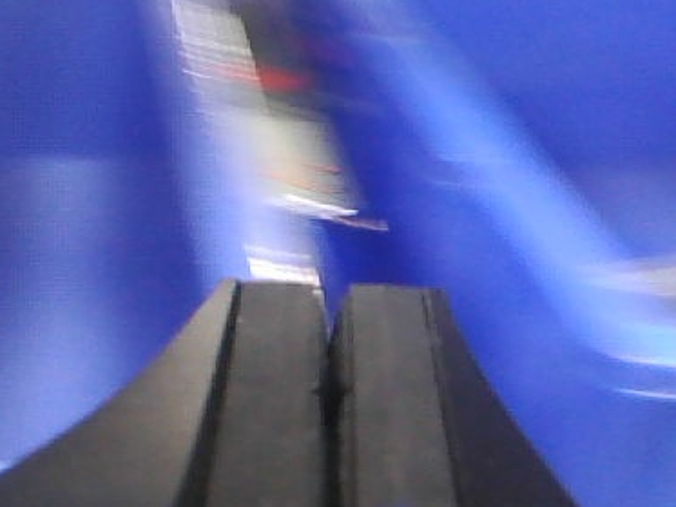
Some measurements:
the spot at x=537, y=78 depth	582 millimeters
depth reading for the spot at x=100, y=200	564 millimeters
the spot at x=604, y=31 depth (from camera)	585 millimeters
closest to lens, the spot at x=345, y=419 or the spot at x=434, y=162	the spot at x=345, y=419
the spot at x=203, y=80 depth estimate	494 millimeters
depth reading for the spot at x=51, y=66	564 millimeters
